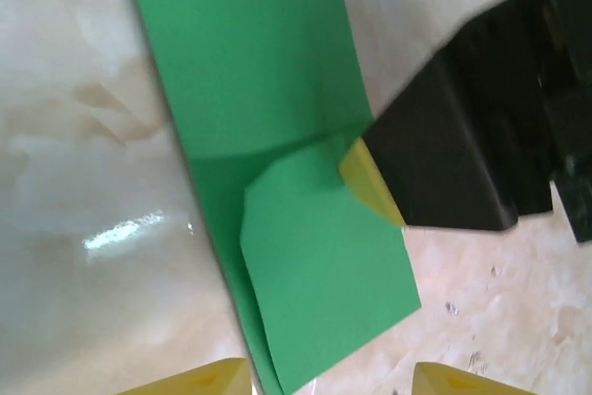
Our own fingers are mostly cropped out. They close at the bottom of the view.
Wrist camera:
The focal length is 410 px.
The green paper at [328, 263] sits 9 centimetres from the gripper's fingertips.
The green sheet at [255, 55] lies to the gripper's left.
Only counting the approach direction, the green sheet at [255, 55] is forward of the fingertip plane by 11 centimetres.
